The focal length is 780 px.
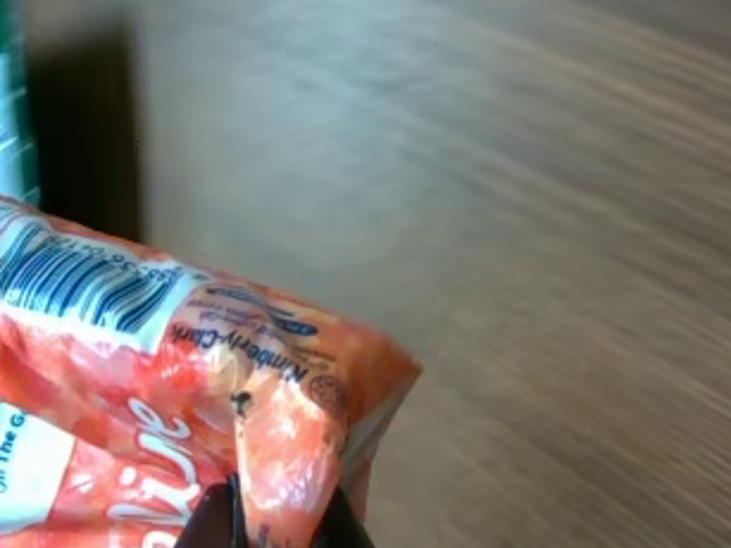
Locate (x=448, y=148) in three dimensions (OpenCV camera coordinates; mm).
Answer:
(22, -34, 211)

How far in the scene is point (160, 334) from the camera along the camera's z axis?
0.094m

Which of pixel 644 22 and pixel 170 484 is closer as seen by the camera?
pixel 170 484

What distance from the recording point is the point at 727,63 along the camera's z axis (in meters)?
0.184

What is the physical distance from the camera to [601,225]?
19.4 cm

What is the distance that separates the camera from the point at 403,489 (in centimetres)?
21.4

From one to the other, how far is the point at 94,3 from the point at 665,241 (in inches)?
8.17

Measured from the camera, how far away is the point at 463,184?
0.686ft

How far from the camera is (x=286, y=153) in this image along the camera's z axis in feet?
0.760

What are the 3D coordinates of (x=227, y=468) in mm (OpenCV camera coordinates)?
(-18, 25, 100)

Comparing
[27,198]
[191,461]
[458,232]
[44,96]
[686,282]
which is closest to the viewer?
[191,461]

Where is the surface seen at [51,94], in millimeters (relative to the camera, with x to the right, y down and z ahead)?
(-118, -68, 277)

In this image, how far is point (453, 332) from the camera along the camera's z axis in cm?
20.9

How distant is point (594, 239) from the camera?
195mm

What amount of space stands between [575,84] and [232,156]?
0.104m

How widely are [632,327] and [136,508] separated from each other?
12.7 cm

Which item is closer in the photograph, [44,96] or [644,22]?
[644,22]

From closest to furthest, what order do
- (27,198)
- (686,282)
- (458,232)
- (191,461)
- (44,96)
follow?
(191,461)
(686,282)
(458,232)
(27,198)
(44,96)

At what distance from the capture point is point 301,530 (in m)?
0.083

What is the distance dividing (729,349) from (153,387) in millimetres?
138

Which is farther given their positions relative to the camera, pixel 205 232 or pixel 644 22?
pixel 205 232

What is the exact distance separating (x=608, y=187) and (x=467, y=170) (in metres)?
0.035

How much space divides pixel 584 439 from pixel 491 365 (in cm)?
2.8
